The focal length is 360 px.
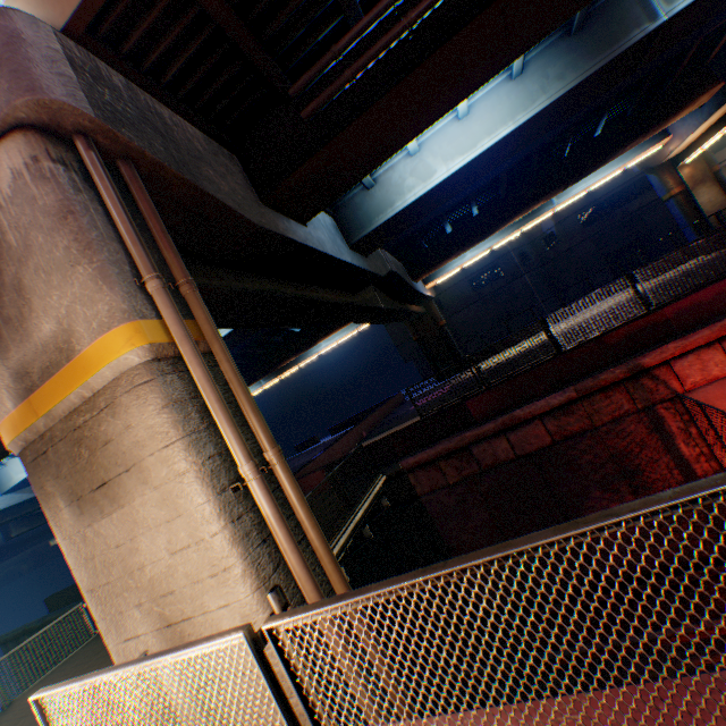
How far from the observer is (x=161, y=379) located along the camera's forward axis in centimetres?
441

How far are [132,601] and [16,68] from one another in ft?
22.0

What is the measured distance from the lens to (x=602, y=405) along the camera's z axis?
10.7 m

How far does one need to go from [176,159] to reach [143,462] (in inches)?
188

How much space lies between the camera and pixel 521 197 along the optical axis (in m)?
21.1

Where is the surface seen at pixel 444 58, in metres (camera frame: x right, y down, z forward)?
(1.53, -5.76, 6.87)

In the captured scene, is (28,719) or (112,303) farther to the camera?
(28,719)

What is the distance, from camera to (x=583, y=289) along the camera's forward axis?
130 ft

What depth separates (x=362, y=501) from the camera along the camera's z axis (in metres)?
11.0

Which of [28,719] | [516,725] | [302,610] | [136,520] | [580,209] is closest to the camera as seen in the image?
[302,610]

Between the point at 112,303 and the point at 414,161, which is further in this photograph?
the point at 414,161

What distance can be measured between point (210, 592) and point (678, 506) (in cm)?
473

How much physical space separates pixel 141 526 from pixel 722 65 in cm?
2859

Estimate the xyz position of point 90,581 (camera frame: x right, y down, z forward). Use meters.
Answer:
(-3.74, 3.00, 4.98)

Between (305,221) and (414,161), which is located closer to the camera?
(305,221)

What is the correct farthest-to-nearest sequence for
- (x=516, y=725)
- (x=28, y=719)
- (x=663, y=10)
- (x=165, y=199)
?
(x=663, y=10)
(x=28, y=719)
(x=165, y=199)
(x=516, y=725)

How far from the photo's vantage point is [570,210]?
126ft

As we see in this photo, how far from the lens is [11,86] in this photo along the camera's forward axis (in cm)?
428

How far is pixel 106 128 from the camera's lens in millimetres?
4828

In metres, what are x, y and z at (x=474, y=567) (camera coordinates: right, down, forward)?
(0.46, 0.84, 1.48)

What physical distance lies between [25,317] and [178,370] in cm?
212

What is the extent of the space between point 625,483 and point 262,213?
12382 millimetres

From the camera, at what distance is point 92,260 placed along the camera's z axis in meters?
4.38
